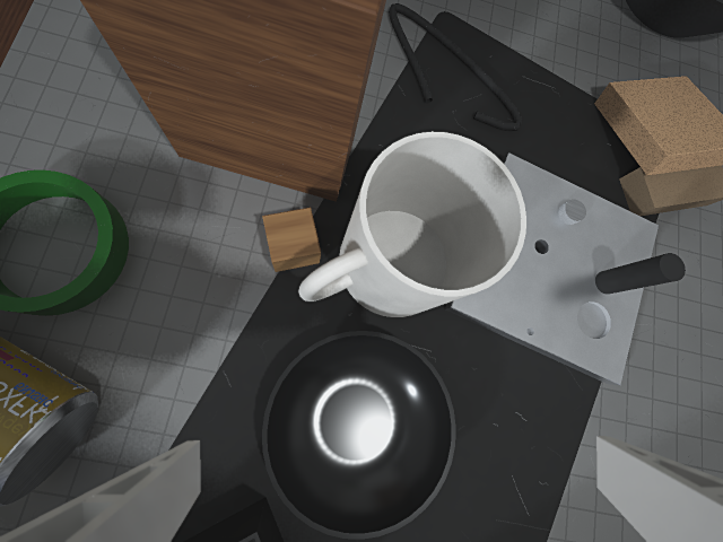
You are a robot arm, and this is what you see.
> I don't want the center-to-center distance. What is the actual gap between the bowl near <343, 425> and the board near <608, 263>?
2 inches.
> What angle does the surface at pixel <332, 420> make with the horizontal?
0 degrees.
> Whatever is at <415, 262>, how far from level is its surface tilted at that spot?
0 degrees.
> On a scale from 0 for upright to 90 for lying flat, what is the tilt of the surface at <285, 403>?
39 degrees.
